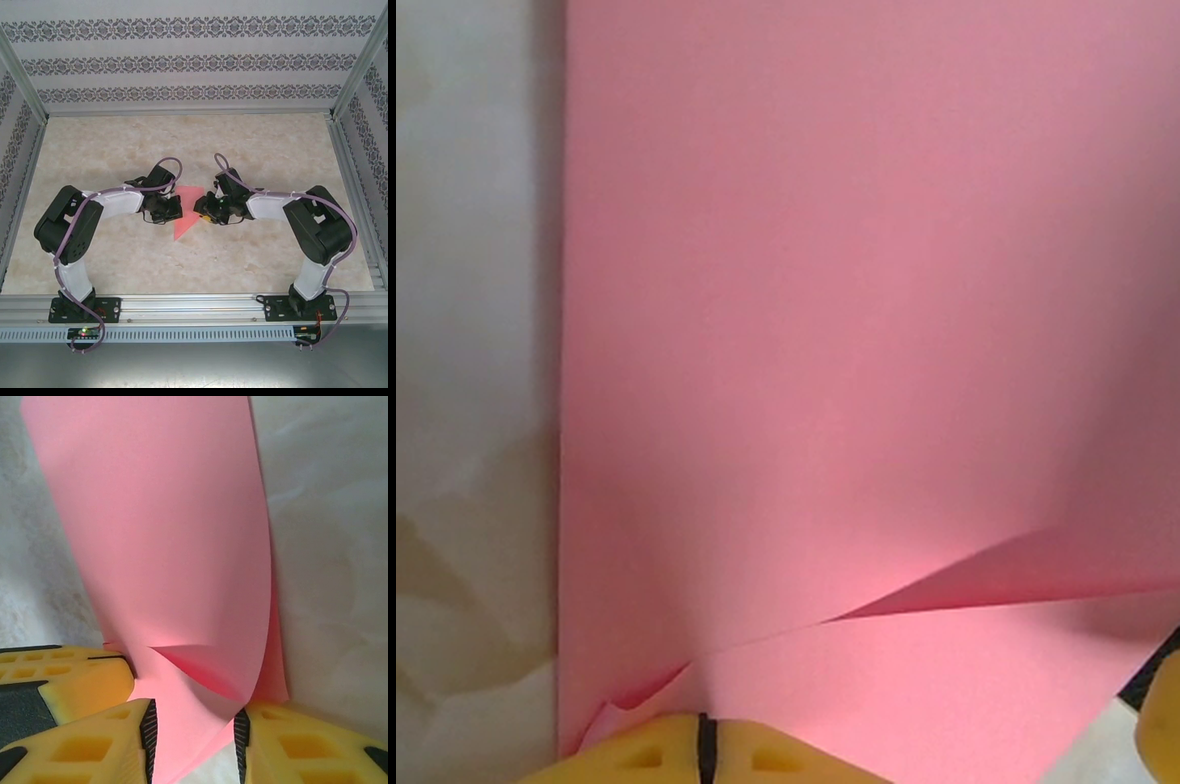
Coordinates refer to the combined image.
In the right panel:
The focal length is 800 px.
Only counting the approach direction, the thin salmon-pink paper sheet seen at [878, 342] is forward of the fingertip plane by 1.9cm.
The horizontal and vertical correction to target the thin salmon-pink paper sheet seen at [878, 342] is 1.9cm right and 4.5cm up.
